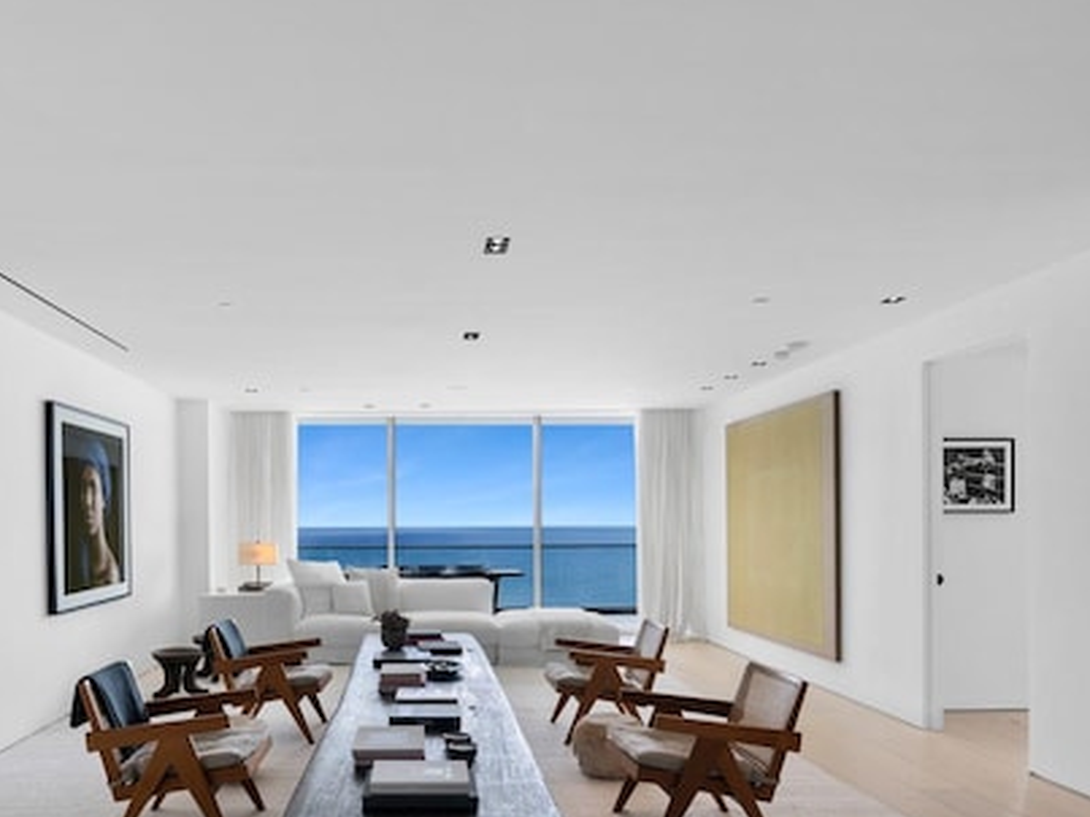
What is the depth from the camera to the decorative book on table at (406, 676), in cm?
443.0
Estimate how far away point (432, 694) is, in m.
4.148
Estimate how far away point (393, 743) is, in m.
3.164
